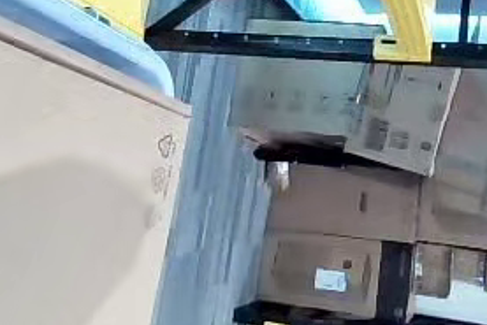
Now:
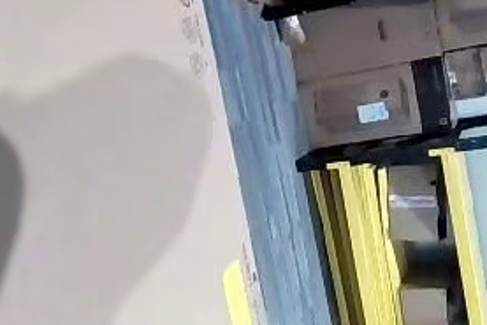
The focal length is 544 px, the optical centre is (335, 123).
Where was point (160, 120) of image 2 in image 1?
[87, 271]
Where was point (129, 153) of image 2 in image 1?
[35, 303]
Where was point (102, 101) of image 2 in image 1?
[31, 242]
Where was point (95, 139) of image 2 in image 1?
[5, 282]
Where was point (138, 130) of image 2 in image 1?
[56, 279]
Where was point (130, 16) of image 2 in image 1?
[101, 162]
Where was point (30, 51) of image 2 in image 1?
out of view
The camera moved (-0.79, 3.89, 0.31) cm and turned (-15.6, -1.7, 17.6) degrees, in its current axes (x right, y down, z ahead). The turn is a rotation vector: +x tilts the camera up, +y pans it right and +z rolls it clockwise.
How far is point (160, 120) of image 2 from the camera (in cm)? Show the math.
In image 1: (87, 271)
Lens distortion: small
With the camera's turn undone = (87, 271) rotated by (15.6, 1.7, -17.6) degrees = (149, 182)
Shift in y = 182 - 120 = 62 px
Pixels from centre = 182 - 123 = 59 px
Depth = (focal length * move down - pixels from centre * move ahead) / shift = (544 * 3.89 - 59 * 0.31) / 62 = (2116.16 - 18.29) / 62 = 2097.87 / 62 = 33.8 cm
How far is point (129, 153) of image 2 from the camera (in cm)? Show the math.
In image 1: (35, 303)
Lens distortion: small
With the camera's turn undone = (35, 303) rotated by (15.6, 1.7, -17.6) degrees = (116, 221)
Shift in y = 221 - 153 = 68 px
Pixels from centre = 221 - 123 = 98 px
Depth = (focal length * move down - pixels from centre * move ahead) / shift = (544 * 3.89 - 98 * 0.31) / 68 = (2116.16 - 30.38) / 68 = 2085.78 / 68 = 30.7 cm
